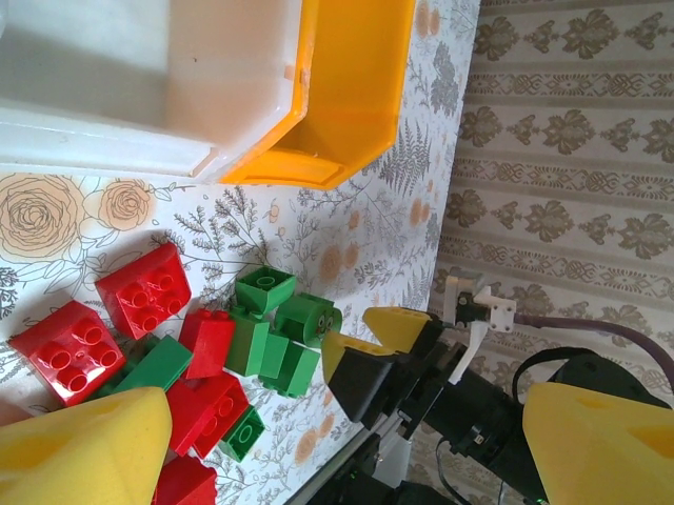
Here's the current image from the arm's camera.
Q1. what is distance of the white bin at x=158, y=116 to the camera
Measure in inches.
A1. Looks like 8.5 in.

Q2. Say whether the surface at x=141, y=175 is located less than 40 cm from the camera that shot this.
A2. Yes

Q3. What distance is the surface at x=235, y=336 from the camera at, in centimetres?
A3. The surface at x=235, y=336 sits about 28.2 cm away.

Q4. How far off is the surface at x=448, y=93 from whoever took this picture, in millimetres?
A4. Depth: 586 mm.

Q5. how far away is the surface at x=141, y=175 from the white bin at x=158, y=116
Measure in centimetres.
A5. Roughly 4.6 cm in a straight line.

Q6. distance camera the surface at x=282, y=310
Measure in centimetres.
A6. Roughly 33.4 cm from the viewpoint.

